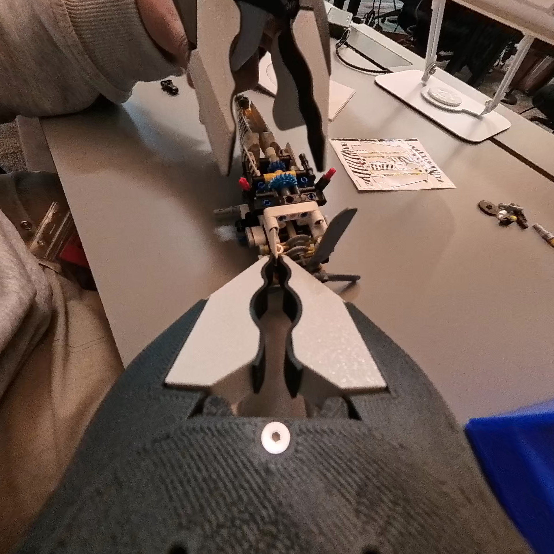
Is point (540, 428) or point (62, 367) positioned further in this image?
point (62, 367)

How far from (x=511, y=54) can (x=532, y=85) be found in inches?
16.57

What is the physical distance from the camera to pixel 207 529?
3.8 cm

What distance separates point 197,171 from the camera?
246 millimetres

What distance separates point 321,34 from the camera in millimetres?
167

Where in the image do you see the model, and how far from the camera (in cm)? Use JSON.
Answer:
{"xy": [284, 192], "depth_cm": 16.5}

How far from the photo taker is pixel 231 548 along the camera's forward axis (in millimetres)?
37

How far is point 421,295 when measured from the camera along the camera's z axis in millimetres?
209

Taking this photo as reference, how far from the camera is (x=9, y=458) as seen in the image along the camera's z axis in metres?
0.178

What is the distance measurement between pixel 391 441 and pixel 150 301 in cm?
16.9

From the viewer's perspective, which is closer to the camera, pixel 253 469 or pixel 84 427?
pixel 253 469

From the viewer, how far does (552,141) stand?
1.374ft

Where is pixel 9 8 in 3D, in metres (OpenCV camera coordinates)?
(-0.214, -0.215, 0.186)

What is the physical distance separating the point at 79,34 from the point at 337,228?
0.277m

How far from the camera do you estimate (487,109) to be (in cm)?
39.9

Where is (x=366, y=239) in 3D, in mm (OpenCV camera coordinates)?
(89, -37, 233)

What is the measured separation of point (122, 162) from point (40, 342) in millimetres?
189

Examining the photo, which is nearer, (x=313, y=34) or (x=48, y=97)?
(x=313, y=34)
